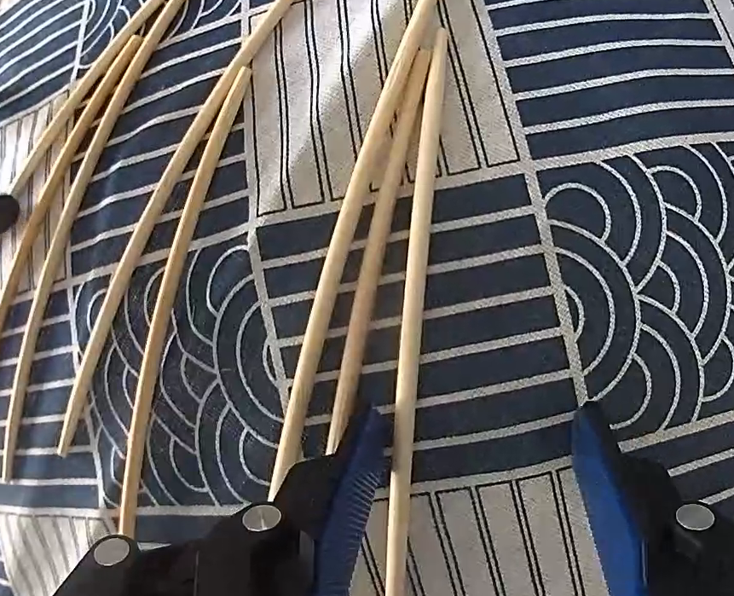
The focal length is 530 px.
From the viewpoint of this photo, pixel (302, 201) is 13.8 cm away.
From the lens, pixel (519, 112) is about 12.8 cm away.
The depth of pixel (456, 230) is 12.9 cm.
